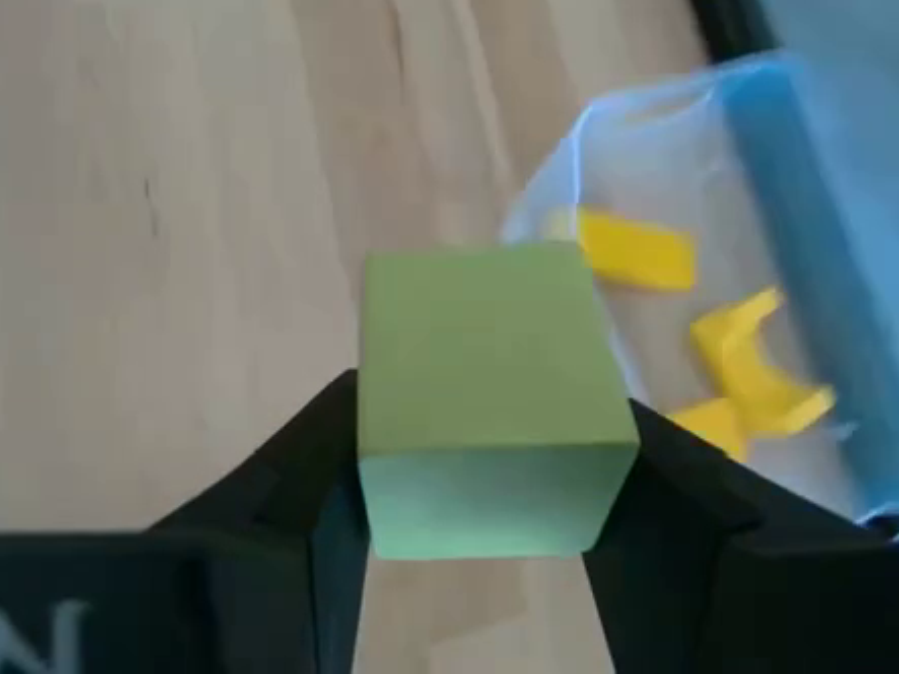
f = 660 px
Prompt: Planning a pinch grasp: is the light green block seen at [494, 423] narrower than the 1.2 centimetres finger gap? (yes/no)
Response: No

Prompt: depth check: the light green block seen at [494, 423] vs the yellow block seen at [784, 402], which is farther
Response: The yellow block

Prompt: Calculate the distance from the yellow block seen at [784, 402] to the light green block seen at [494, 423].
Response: Roughly 27.8 centimetres

